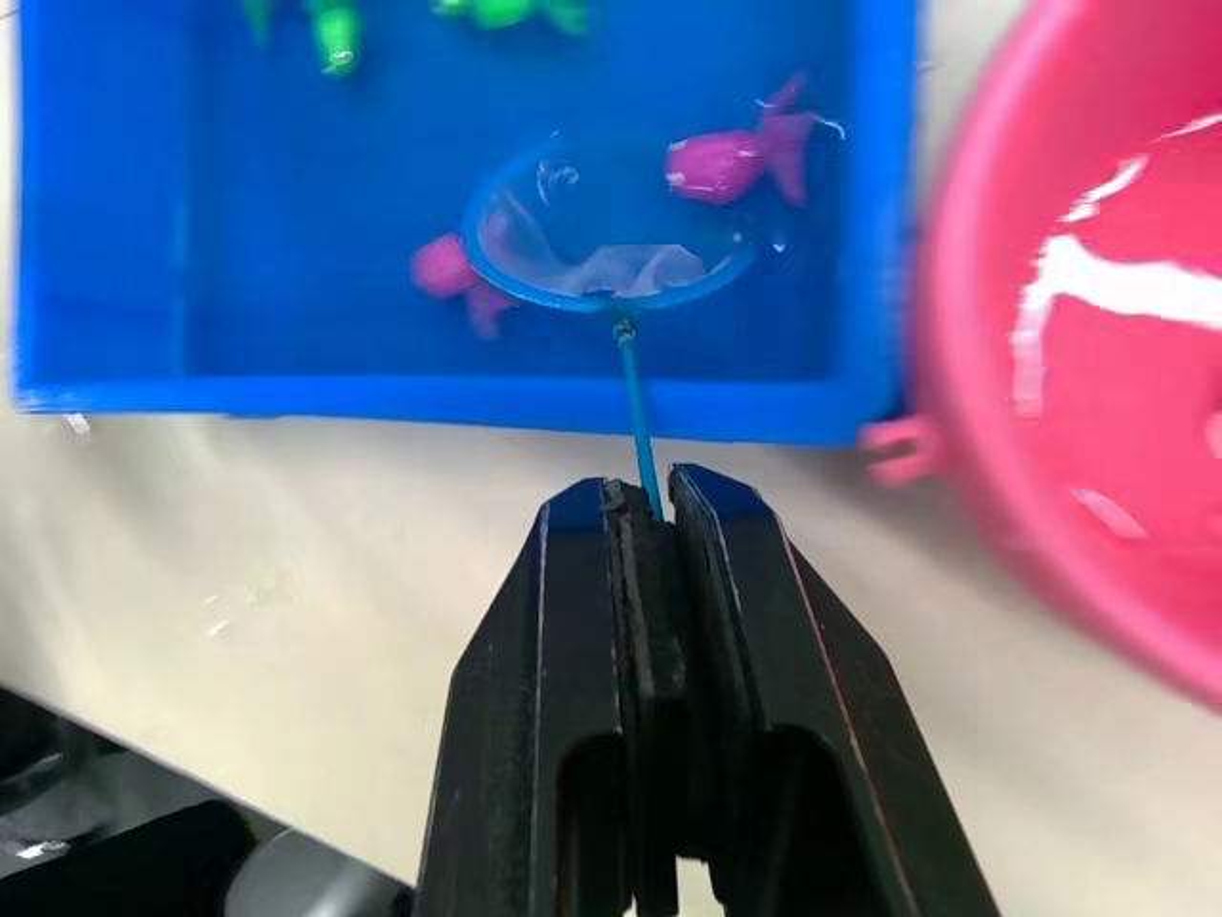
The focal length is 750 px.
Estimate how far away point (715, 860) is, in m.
0.07
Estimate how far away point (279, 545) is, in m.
0.29
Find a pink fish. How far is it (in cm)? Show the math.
Location: (443, 272)
Edge pixels: (424, 247), (497, 327)
Size in the image = √((497 - 424)² + (327 - 247)²) = 108 px
True size ≈ 3.1 cm
Distance = focal length × true size / size in the image = 750 × 3.1 / 108 = 21.5 cm
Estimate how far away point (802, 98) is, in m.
0.17
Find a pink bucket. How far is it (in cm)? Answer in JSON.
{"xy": [1066, 396], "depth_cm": 15.9}
